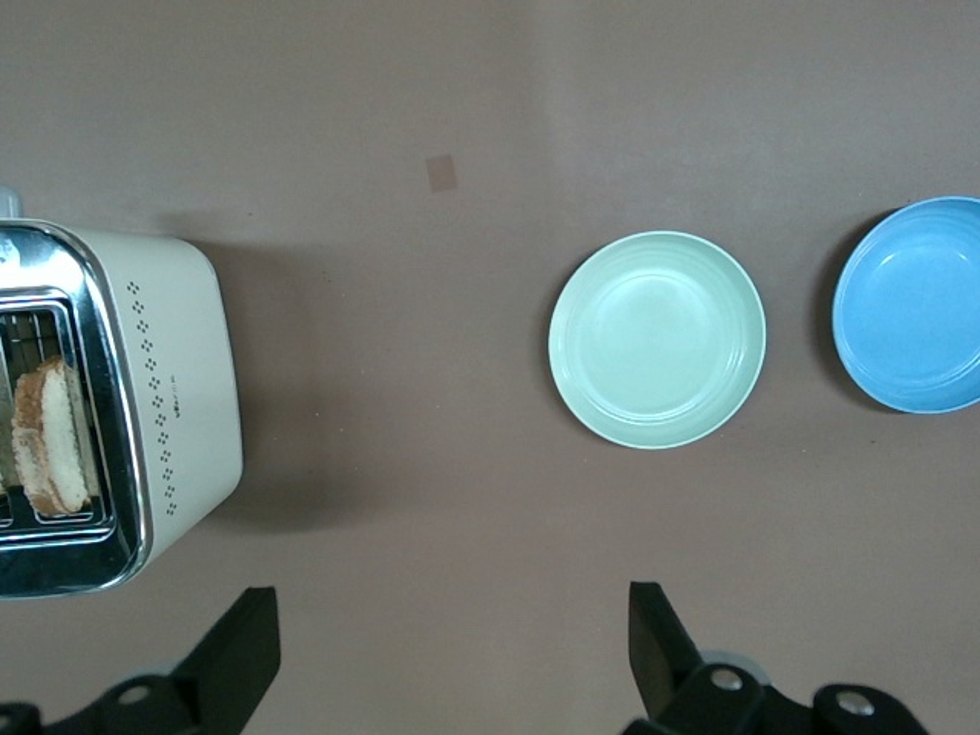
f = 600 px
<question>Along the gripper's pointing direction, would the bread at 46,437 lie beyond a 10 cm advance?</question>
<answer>yes</answer>
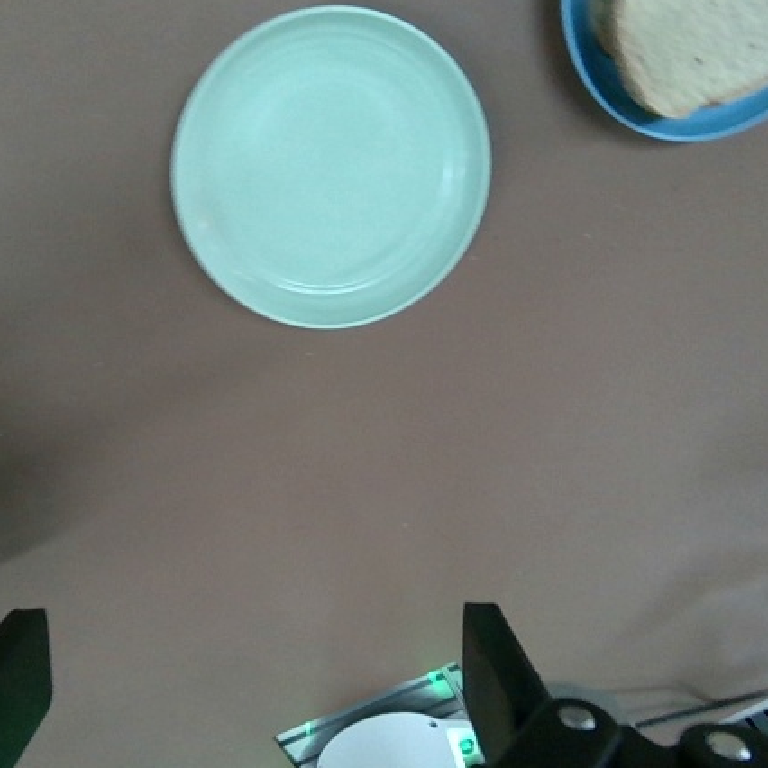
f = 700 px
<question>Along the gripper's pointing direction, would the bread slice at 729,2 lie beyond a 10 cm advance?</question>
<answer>yes</answer>
